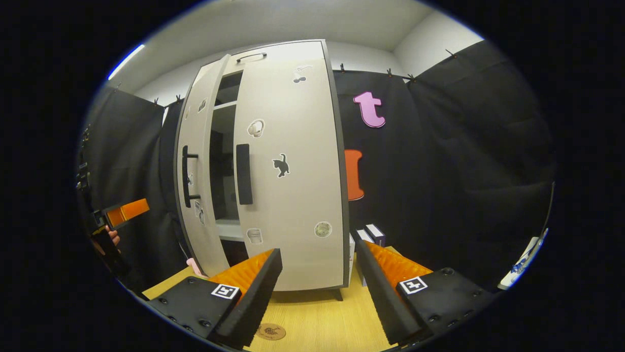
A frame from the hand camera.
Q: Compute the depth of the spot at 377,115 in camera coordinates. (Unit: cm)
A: 93.9 cm
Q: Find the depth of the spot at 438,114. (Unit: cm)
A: 76.5 cm
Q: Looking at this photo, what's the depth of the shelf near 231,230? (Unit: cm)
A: 48.8 cm
